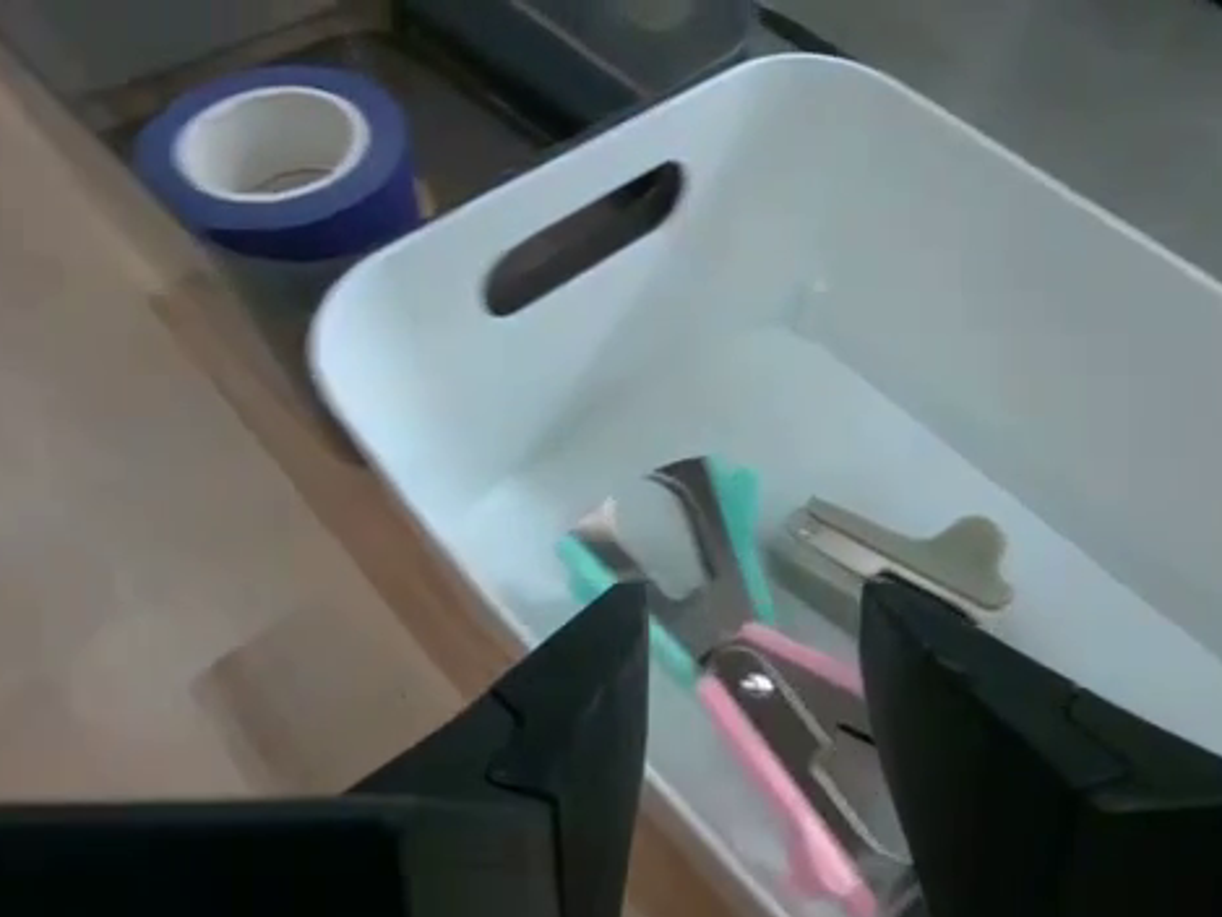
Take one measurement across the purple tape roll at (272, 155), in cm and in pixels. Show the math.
Actual span ≈ 6.3 cm
Edge pixels: (136, 162), (410, 162)
Apparent span = 410 − 136 = 274 px
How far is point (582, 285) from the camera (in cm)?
19.1
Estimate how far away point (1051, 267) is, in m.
0.18
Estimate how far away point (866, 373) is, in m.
0.24
